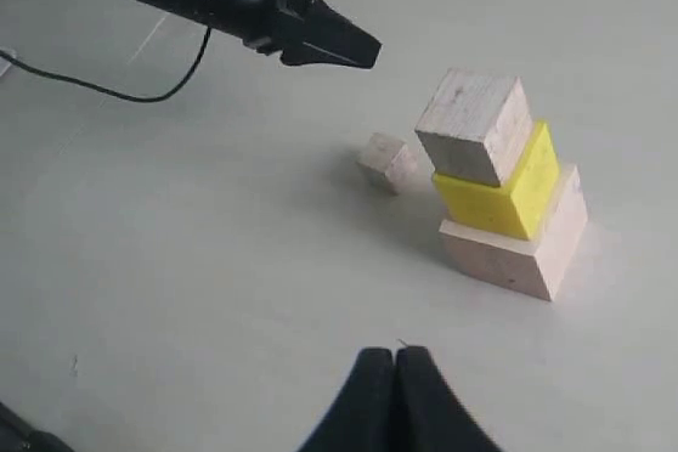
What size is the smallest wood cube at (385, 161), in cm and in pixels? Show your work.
True size ≈ 5.3 cm
Edge pixels: (364, 148), (409, 176)
Apparent size = √((409 − 364)² + (176 − 148)²) = 53 px
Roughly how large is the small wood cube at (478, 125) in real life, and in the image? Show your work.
True size ≈ 7.1 cm
Edge pixels: (424, 113), (528, 137)
Apparent size = √((528 − 424)² + (137 − 113)²) = 107 px
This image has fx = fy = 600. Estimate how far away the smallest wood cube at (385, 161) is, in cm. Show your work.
Depth = focal length × true size ÷ apparent size = 600 × 5.3 ÷ 53 = 60.0 cm
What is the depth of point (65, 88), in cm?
95.9
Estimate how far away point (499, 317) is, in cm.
48.9
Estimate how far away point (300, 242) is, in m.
0.612
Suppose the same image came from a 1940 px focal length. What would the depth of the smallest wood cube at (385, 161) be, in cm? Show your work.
Depth = focal length × true size ÷ apparent size = 1940 × 5.3 ÷ 53 = 194.0 cm
